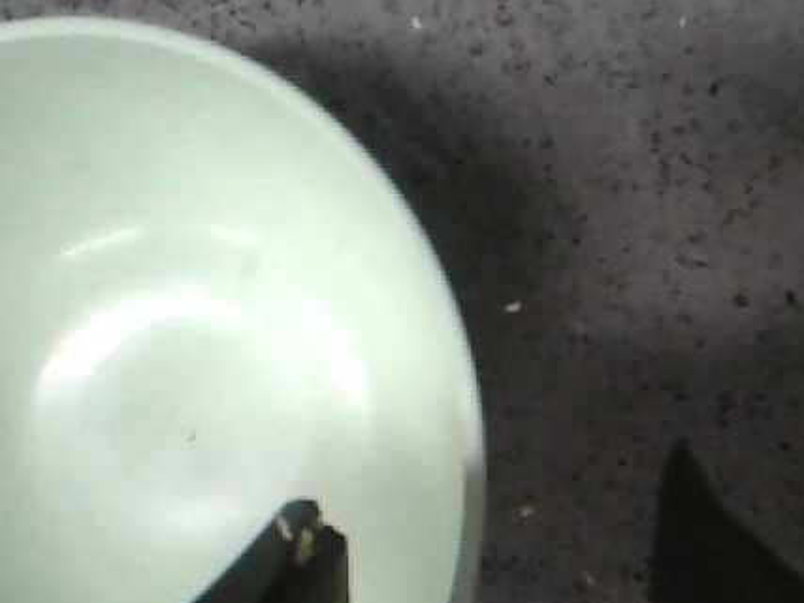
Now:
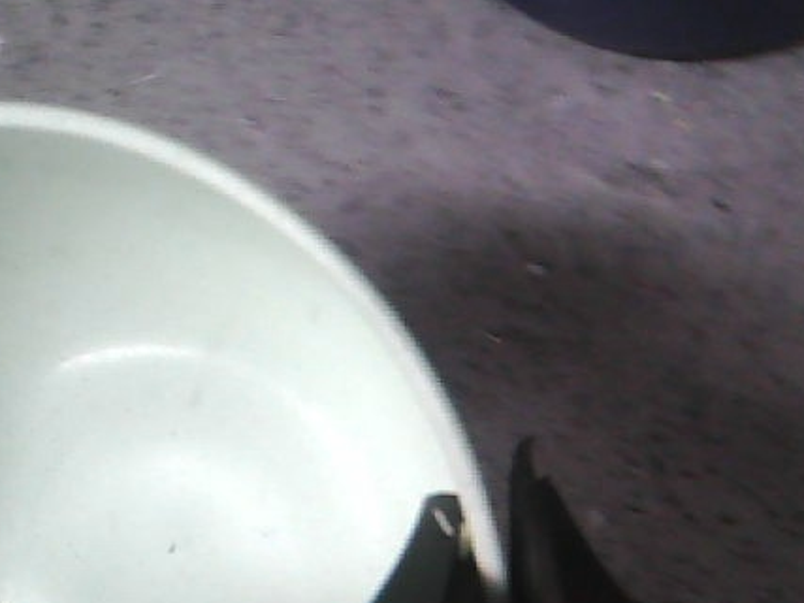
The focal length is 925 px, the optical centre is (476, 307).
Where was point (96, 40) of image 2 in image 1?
out of view
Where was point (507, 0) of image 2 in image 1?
out of view
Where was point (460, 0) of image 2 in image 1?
out of view
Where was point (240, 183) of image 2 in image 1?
moved
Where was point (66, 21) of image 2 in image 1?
out of view
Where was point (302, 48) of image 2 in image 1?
out of view
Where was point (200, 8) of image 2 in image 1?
out of view
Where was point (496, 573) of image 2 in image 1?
on the gripper
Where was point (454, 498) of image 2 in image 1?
on the gripper
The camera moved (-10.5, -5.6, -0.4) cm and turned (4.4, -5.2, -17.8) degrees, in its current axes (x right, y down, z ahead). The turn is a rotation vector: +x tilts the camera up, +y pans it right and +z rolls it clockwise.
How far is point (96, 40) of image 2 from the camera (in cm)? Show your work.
In image 1: out of view, so can't triangulate
Depth ~ 26.8 cm
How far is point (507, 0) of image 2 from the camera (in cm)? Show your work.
In image 1: out of view, so can't triangulate
Depth ~ 23.8 cm
